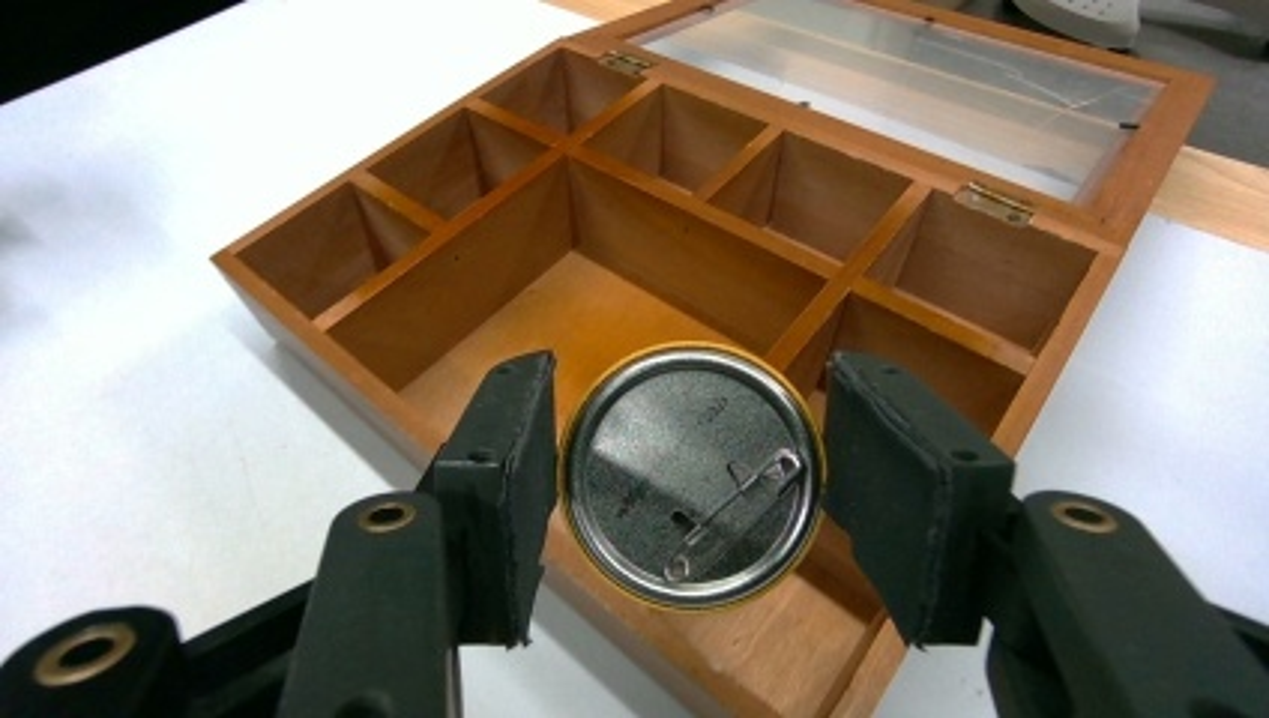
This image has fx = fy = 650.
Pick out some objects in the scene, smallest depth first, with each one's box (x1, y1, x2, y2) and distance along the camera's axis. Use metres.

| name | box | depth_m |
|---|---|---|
| silver safety pin | [664, 449, 805, 583] | 0.105 |
| wooden compartment box | [215, 0, 1206, 715] | 0.321 |

